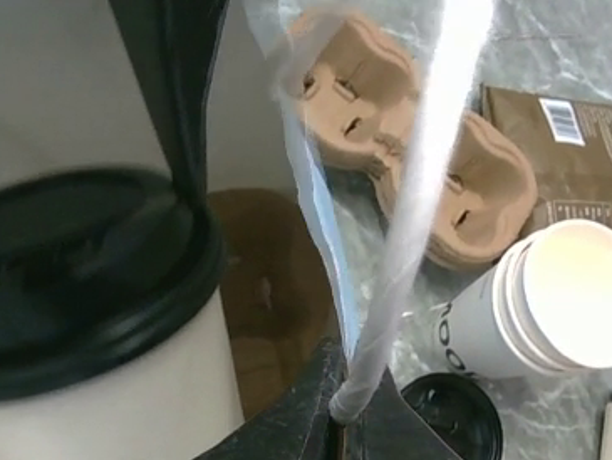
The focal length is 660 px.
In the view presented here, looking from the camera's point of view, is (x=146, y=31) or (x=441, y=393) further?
(x=441, y=393)

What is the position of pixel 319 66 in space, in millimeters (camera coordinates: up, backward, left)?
(121, -501, -11)

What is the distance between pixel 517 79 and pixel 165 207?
48.9 cm

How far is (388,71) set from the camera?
48.5cm

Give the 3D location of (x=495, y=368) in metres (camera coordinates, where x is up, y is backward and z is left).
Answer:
(-0.090, -0.413, -0.123)

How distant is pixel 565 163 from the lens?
0.527 m

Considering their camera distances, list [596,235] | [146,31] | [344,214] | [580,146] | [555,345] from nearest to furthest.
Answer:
[146,31] < [555,345] < [596,235] < [344,214] < [580,146]

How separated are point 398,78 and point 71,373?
380 millimetres

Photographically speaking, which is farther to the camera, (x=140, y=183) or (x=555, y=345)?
(x=555, y=345)

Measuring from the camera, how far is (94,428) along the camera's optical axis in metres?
0.162

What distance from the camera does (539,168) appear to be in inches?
20.38

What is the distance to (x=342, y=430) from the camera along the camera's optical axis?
96mm

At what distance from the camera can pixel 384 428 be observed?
0.295ft

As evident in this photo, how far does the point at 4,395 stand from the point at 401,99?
37.8 centimetres

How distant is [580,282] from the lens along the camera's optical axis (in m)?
0.365

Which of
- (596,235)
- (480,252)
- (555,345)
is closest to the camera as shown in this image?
(555,345)

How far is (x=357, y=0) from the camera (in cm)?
57.0

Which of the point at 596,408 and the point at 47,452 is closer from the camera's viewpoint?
the point at 47,452

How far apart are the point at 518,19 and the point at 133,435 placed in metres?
0.569

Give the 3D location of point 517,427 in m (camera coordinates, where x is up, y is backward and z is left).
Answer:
(-0.149, -0.477, -0.159)

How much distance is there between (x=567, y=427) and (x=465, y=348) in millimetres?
135

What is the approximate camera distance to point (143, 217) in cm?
17.6

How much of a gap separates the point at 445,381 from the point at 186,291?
1.080 feet
